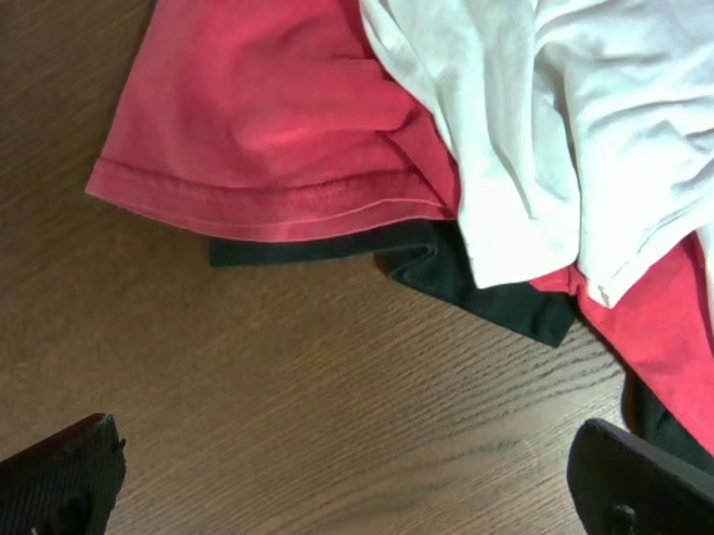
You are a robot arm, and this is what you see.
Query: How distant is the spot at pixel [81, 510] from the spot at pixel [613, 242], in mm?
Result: 184 mm.
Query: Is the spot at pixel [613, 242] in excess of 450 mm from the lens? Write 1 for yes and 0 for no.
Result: 0
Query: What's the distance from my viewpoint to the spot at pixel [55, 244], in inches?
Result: 8.0 in.
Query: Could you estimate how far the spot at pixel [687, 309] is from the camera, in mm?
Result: 198 mm.
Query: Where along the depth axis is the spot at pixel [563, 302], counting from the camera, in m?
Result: 0.203 m.
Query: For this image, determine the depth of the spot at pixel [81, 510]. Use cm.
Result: 8.0 cm.
